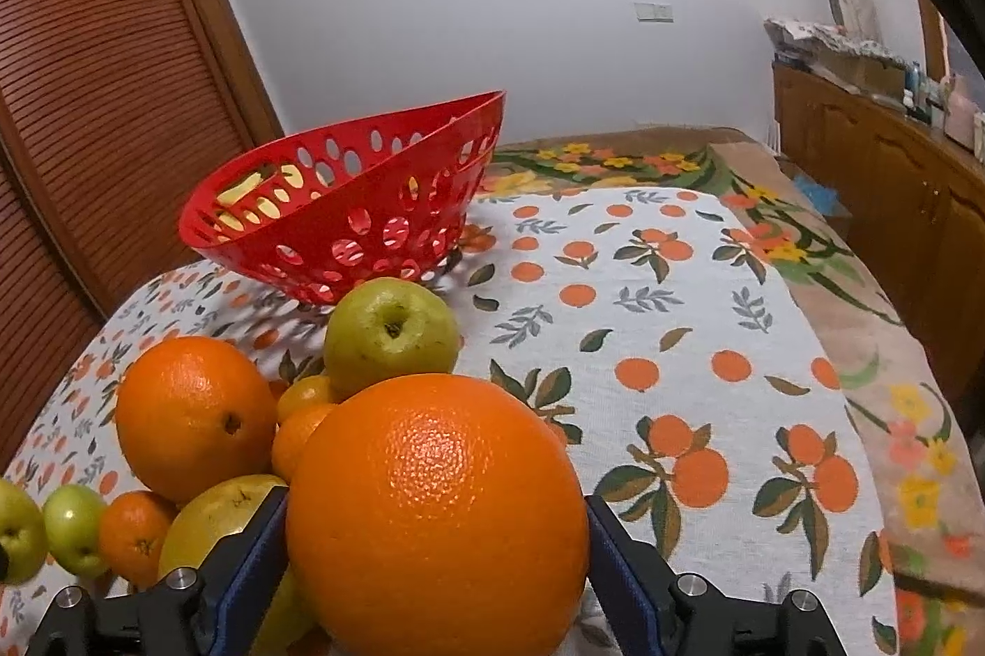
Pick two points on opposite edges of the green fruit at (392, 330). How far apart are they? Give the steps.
Real size: about 5.4 cm
Edges: (324, 346), (454, 316)
Apparent size = sqrt((454 - 324)^2 + (346 - 316)^2) = 133 px
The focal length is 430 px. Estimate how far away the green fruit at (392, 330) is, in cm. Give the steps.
Depth = focal length * real size / apparent size = 430 * 5.4 / 133 = 17.5 cm
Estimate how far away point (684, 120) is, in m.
1.537
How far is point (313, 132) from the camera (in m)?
0.345
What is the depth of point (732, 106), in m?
1.382
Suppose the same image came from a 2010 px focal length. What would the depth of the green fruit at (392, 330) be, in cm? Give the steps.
Depth = focal length * real size / apparent size = 2010 * 5.4 / 133 = 81.6 cm
